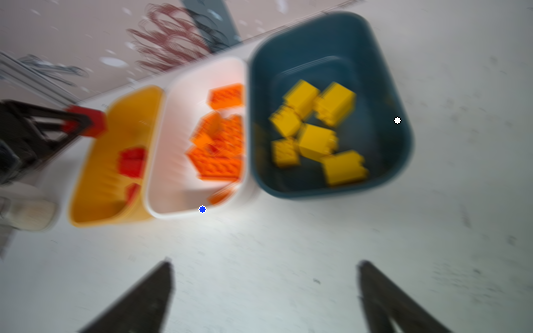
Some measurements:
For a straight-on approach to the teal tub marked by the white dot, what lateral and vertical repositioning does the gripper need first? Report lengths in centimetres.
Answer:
13.3 right / 4.0 up
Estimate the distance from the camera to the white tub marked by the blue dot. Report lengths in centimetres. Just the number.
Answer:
22.0
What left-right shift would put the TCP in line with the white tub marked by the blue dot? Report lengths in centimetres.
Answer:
7.2 left
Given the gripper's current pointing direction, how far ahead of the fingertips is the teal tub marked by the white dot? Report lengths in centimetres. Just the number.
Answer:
12.0
